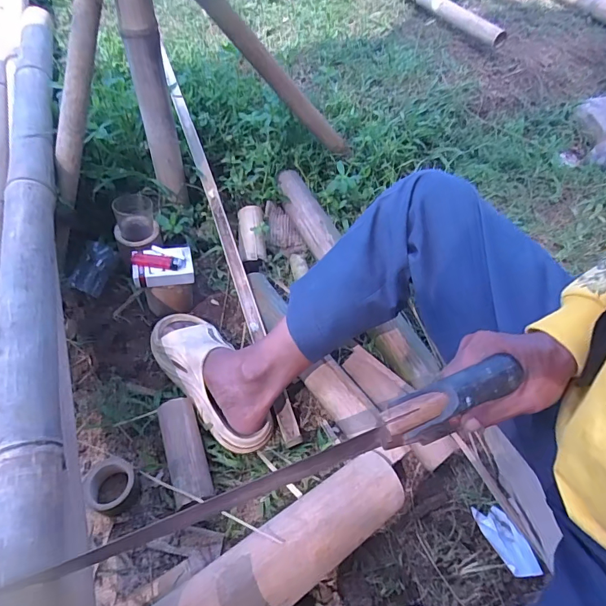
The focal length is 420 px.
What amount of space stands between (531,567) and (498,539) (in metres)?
0.047

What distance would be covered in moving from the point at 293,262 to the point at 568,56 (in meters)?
1.379

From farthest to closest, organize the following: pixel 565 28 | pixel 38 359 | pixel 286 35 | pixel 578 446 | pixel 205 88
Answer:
pixel 565 28 → pixel 286 35 → pixel 205 88 → pixel 38 359 → pixel 578 446

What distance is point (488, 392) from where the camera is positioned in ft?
1.102

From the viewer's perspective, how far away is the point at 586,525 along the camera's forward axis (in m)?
0.310

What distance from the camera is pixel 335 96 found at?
1142 millimetres

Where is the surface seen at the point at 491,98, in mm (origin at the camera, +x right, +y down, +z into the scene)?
(582, -632, 1269)

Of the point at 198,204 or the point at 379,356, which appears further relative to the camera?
the point at 198,204

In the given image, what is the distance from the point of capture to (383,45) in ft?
4.504

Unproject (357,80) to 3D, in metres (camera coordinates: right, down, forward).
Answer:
(0.161, -0.656, 1.212)

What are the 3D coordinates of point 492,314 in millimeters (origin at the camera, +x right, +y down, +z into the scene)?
(218, 13, 476)

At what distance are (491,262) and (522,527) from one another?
0.403m

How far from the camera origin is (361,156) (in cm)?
96.8

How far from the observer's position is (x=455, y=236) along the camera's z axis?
0.503 m

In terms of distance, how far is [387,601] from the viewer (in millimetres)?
542

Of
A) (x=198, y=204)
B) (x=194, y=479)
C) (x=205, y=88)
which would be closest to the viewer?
(x=194, y=479)

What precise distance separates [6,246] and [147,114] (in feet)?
1.133

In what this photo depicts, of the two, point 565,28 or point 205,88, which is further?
point 565,28

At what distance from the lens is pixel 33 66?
2.587 ft

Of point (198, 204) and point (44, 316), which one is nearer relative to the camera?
point (44, 316)

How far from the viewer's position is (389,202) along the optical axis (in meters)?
0.548

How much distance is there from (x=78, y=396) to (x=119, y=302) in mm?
191

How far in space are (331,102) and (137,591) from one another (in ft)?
3.654
